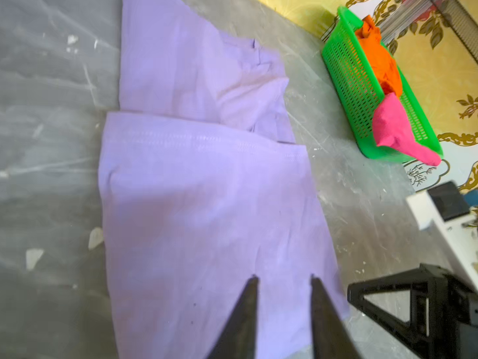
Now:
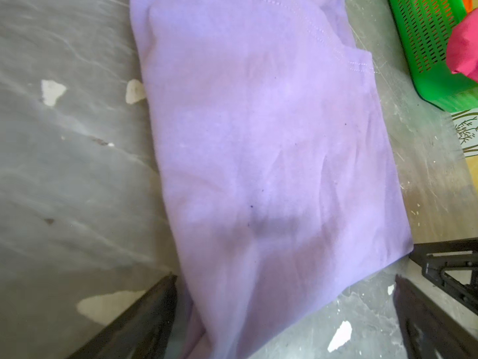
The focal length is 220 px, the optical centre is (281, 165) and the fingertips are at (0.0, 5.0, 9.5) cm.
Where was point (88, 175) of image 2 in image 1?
[56, 316]
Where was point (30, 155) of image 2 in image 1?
[14, 312]
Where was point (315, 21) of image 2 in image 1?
[247, 141]
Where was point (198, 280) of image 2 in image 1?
out of view
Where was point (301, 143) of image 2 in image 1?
[235, 241]
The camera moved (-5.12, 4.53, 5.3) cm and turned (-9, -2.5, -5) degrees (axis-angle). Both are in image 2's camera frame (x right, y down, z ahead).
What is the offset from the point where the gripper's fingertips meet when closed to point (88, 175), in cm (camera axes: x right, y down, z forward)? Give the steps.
Match in image 1: (56, 316)
Lens distortion: small, but non-square pixels can throw off triangulation
Estimated depth ~ 9.1 cm
Right of the camera = (x - centre x) * depth / focal length = (88 - 281) * 9.1 / 220 = -8.0 cm
Down from the camera = (y - centre y) * depth / focal length = (175 - 165) * 9.1 / 220 = 0.4 cm
From the fingertips = (right, down, depth) - fingertips = (-8.0, 0.4, 9.1) - (0.0, 5.0, 9.5) = (-8.0, -4.6, -0.4) cm
Between the fingers? no
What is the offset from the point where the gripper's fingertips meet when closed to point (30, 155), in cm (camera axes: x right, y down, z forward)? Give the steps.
Match in image 1: (14, 312)
Lens distortion: small, but non-square pixels can throw off triangulation
Estimated depth ~ 8.2 cm
Right of the camera = (x - centre x) * depth / focal length = (30 - 281) * 8.2 / 220 = -9.4 cm
Down from the camera = (y - centre y) * depth / focal length = (155 - 165) * 8.2 / 220 = -0.4 cm
From the fingertips = (right, down, depth) - fingertips = (-9.4, -0.4, 8.2) - (0.0, 5.0, 9.5) = (-9.4, -5.4, -1.3) cm
Between the fingers? no
